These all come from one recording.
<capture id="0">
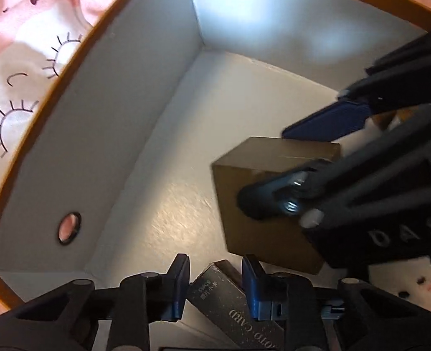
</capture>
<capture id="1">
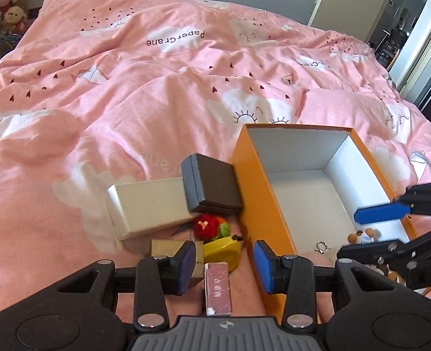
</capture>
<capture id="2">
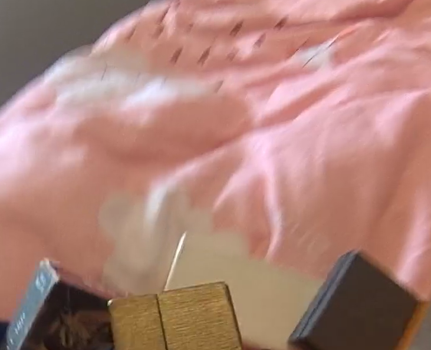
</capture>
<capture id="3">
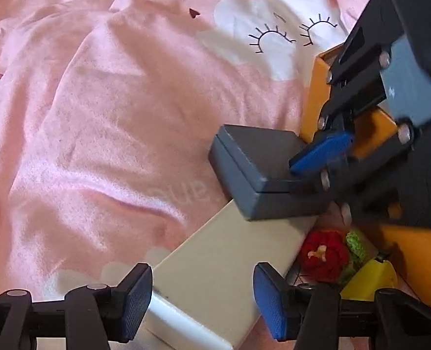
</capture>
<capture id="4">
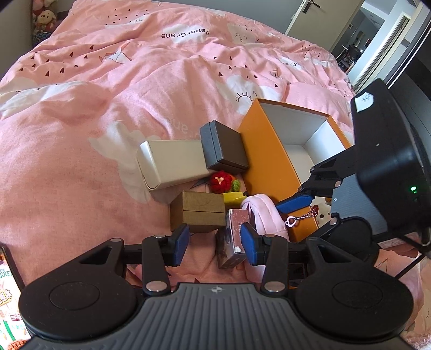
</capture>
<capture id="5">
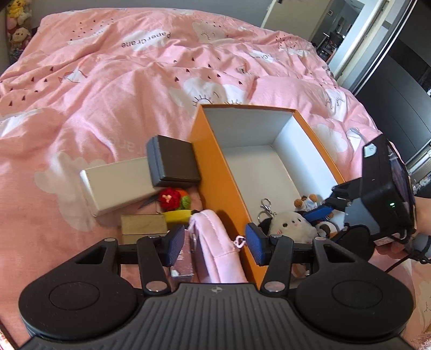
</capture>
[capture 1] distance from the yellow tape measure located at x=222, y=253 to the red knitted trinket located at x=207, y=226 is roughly 0.04 m
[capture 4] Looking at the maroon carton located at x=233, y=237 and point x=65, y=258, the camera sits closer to point x=65, y=258.
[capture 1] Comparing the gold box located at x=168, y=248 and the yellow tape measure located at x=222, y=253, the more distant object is the yellow tape measure.
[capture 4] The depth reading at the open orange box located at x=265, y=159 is 0.29 m.
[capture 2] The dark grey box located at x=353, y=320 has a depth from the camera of 0.27 m.
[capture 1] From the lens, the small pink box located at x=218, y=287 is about 0.23 m away.
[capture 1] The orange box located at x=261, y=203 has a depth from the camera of 0.30 m.
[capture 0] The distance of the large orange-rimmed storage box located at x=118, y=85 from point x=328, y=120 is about 0.12 m.
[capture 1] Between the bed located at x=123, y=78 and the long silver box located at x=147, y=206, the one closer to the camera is the long silver box.
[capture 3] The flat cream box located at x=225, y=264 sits 0.20 m from the camera.
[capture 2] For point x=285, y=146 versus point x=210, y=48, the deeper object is point x=210, y=48.
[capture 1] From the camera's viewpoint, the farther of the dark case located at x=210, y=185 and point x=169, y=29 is point x=169, y=29.
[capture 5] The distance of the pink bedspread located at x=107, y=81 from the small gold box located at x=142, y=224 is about 0.33 m.
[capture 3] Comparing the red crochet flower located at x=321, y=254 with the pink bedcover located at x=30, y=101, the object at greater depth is the pink bedcover.
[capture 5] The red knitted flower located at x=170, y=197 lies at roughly 0.29 m from the camera.
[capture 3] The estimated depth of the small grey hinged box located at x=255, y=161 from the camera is 0.23 m.
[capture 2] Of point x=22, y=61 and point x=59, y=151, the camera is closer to point x=59, y=151.
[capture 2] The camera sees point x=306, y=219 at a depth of 0.34 m.
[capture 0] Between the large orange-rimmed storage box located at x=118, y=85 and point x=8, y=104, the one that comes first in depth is the large orange-rimmed storage box located at x=118, y=85.
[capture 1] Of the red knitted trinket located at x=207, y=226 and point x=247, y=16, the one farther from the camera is point x=247, y=16.
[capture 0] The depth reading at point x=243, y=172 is 0.14 m.
